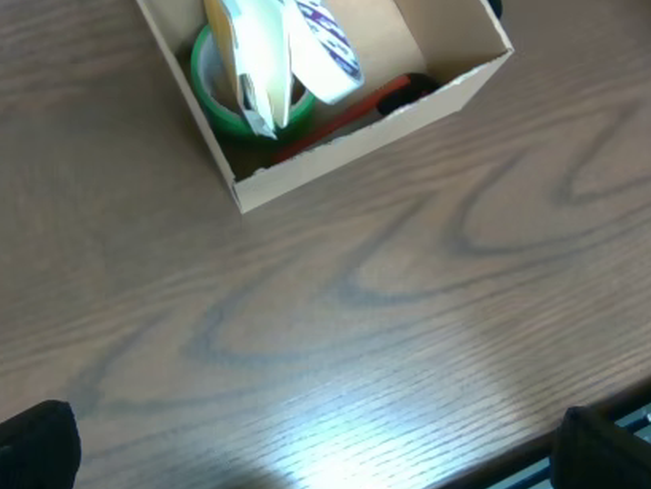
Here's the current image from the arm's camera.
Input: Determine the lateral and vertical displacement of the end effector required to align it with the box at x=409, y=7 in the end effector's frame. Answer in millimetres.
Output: 75 millimetres to the right and 65 millimetres up
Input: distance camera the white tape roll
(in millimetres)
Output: approx. 329 millimetres
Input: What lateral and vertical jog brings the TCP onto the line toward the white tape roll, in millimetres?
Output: 8 millimetres to the right and 36 millimetres up
